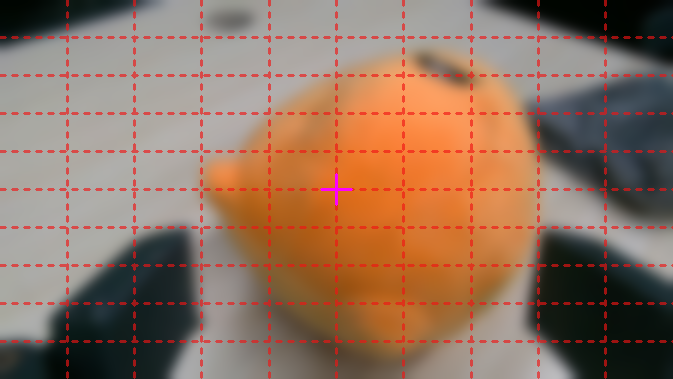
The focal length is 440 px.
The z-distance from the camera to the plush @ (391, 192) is 0.128 m.
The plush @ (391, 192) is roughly 0.105 m across.
